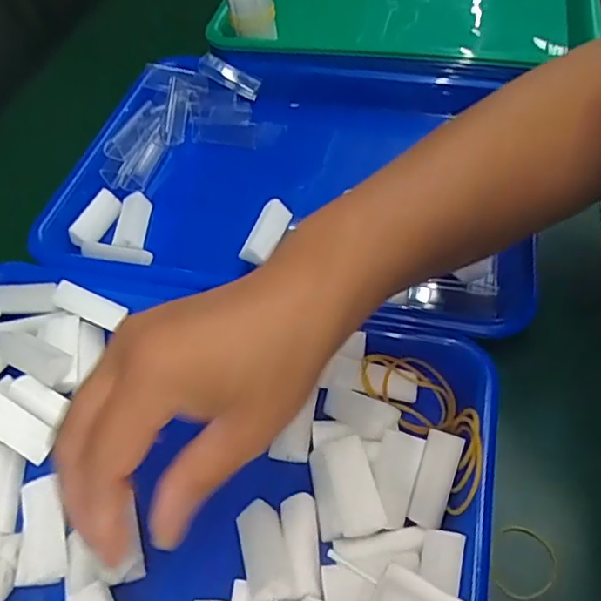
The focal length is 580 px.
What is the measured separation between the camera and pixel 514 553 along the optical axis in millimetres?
285

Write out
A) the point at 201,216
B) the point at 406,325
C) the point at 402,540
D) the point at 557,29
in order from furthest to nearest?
the point at 557,29 → the point at 201,216 → the point at 406,325 → the point at 402,540

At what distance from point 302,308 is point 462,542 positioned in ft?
0.425

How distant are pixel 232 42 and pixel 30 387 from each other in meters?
0.342

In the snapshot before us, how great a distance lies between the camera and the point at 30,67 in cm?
199.2

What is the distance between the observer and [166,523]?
8.79 inches

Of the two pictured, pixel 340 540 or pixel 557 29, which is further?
pixel 557 29

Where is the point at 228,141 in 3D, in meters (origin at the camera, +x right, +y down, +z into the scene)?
(-0.060, -0.132, 0.485)

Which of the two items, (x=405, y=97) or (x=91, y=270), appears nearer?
(x=91, y=270)

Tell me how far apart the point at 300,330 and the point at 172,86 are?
0.354m

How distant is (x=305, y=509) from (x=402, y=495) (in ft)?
0.161

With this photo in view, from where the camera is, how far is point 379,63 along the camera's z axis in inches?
19.02

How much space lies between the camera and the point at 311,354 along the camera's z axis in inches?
8.86

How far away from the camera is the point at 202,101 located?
50.5cm

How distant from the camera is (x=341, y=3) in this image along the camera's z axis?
0.689m

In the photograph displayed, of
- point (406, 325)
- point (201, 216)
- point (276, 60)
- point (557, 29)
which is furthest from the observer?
point (557, 29)

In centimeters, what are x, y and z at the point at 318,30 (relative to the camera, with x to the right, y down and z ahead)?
(2.2, -33.6, 72.9)

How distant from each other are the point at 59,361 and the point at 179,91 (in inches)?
10.82

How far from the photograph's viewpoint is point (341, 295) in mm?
233

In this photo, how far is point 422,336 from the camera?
0.334 m

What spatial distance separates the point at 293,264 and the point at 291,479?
5.07 inches

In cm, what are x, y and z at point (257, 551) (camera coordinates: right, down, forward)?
(-2.0, 11.8, 27.4)

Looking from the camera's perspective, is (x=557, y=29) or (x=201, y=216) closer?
(x=201, y=216)
